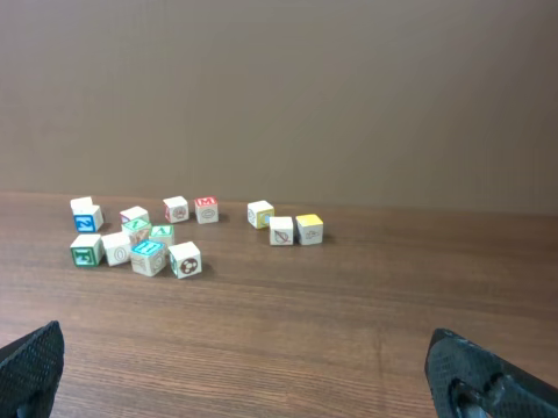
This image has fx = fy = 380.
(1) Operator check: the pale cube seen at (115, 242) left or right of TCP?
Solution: left
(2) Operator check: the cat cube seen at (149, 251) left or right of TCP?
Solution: left
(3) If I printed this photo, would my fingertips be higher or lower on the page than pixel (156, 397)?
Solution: higher
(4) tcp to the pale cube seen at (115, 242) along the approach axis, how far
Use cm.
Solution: about 33.5 centimetres
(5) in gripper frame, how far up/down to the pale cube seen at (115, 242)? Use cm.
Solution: down 16.1 centimetres
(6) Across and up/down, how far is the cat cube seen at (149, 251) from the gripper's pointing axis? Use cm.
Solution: left 11.5 centimetres, then down 16.1 centimetres
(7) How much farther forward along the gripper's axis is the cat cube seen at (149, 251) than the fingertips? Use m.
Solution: about 0.313 metres
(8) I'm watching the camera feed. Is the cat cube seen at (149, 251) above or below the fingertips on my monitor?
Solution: above
